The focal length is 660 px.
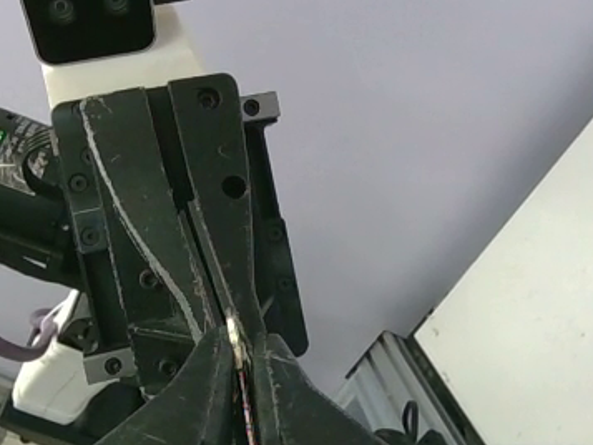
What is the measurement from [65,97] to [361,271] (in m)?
0.664

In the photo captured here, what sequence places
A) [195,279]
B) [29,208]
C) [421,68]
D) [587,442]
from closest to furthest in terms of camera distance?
[195,279] < [29,208] < [587,442] < [421,68]

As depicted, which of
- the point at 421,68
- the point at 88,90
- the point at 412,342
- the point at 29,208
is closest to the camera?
the point at 88,90

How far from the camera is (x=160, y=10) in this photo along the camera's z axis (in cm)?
23.6

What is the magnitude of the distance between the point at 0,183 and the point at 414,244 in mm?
647

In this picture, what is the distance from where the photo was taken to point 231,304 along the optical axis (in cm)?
16.7

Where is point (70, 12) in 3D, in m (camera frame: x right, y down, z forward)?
(-0.074, -0.069, 0.213)

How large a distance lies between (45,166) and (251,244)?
140mm

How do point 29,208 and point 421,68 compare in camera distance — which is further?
point 421,68

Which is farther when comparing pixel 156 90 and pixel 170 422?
pixel 156 90

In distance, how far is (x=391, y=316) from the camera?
0.895 meters

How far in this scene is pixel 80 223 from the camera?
210 mm

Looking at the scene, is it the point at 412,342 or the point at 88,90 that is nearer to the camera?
the point at 88,90

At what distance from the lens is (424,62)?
0.759 metres

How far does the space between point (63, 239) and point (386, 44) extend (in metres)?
0.540

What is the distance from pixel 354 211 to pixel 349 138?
3.71 inches

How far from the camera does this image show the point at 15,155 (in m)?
0.277

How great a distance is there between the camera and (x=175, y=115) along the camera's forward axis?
20.1cm

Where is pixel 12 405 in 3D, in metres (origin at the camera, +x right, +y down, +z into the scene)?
(-0.229, 0.148, 0.506)

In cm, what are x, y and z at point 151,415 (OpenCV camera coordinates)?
(-2.0, 2.7, 9.0)

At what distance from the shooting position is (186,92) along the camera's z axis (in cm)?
20.5

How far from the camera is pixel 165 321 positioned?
0.646 ft

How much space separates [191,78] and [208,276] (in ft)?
0.225
